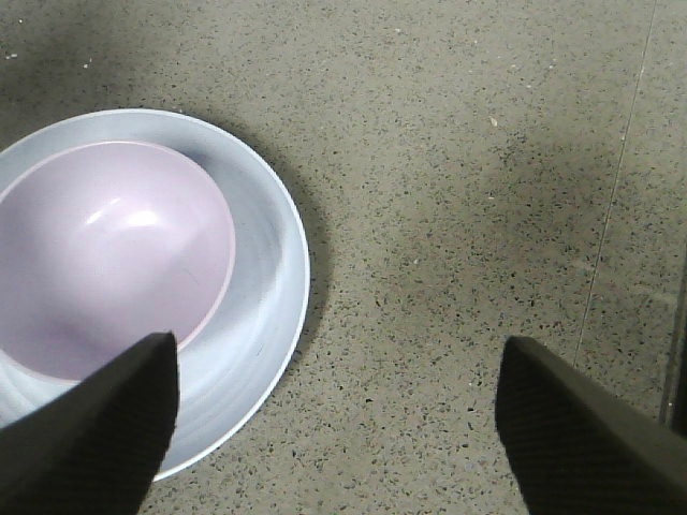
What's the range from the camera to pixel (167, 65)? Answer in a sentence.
The camera's distance to pixel (167, 65) comes out to 406 mm.
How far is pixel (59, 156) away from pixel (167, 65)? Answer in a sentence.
distance from pixel (59, 156) to pixel (167, 65) is roughly 131 mm
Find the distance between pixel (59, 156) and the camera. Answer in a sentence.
The camera depth at pixel (59, 156) is 310 mm.
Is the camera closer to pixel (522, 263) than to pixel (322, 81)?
Yes.
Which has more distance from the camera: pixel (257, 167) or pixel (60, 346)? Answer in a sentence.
Of pixel (60, 346) and pixel (257, 167), the more distant from the viewpoint is pixel (257, 167).
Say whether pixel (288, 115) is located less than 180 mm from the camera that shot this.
No.
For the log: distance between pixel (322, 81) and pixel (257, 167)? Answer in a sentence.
A string stretched from pixel (322, 81) to pixel (257, 167) would measure 107 mm.
